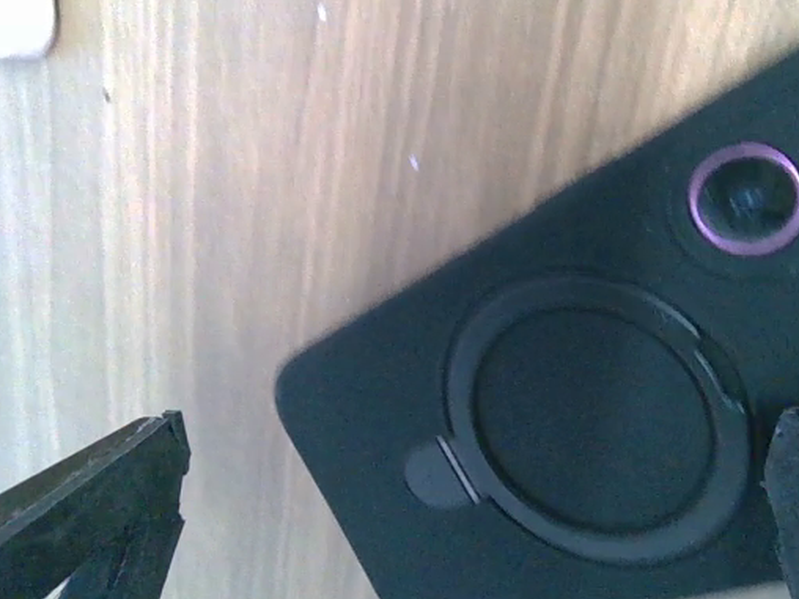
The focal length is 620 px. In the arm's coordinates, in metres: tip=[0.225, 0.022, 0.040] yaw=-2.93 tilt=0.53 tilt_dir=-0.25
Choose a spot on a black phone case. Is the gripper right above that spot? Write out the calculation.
Black phone case: at (544, 423)
Going straight down, the gripper lands at: (528, 390)
Offset right in the image ≈ 0.004 m
Offset up in the image ≈ -0.006 m
Image right, in the arm's axes = (cos(yaw), sin(yaw)) = (cos(-2.93), sin(-2.93)) = (-0.978, -0.210)
Image up, in the arm's axes = (-sin(yaw), cos(yaw)) = (0.210, -0.978)
Move = offset right × image right + offset up × image up = 0.004 × (-0.978, -0.210) + (-0.006) × (0.210, -0.978) = (-0.005, 0.005) m
Target = tip + move = (0.225, 0.022) + (-0.005, 0.005) = (0.220, 0.027) m
Distance to move = √((-0.005)² + 0.005²) = 0.007 m
Lined up (within 0.02 m)? 0.007 < 0.02, so yes
